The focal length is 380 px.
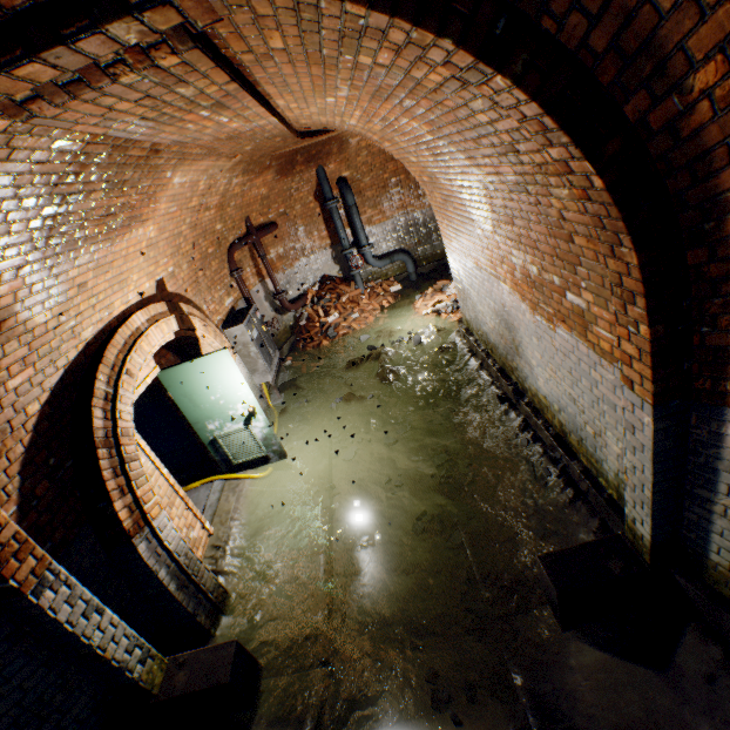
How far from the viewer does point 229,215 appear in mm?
7803

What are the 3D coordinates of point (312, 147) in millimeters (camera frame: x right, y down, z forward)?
(-1182, -4953, 8496)

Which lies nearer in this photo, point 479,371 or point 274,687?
point 274,687

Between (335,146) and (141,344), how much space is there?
23.2 ft

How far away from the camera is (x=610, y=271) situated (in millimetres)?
2000

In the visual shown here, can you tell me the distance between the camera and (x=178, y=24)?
136 centimetres

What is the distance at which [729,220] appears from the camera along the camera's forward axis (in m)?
1.47

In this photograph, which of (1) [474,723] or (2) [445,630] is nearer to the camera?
(1) [474,723]

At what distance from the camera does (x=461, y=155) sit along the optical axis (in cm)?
327

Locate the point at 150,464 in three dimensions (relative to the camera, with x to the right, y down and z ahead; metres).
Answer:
(-2.59, 1.20, 4.52)

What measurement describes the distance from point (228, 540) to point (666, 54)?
19.0ft

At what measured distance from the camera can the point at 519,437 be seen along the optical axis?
500cm

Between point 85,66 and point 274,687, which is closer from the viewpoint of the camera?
point 85,66

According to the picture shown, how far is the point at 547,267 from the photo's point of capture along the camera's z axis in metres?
3.20

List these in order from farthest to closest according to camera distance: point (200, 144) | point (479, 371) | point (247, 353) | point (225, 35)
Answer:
point (247, 353) > point (479, 371) > point (200, 144) > point (225, 35)

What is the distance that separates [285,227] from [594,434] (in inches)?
343

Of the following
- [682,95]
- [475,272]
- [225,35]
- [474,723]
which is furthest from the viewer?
[475,272]

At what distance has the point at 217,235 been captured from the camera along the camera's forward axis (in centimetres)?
754

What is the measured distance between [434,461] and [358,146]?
7941mm

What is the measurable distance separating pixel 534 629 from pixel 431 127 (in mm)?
4376

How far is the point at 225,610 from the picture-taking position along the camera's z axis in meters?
4.22

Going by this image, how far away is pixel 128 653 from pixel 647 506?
4.15 metres

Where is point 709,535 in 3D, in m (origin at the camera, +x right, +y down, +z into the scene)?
(2.20, 1.09, 2.43)
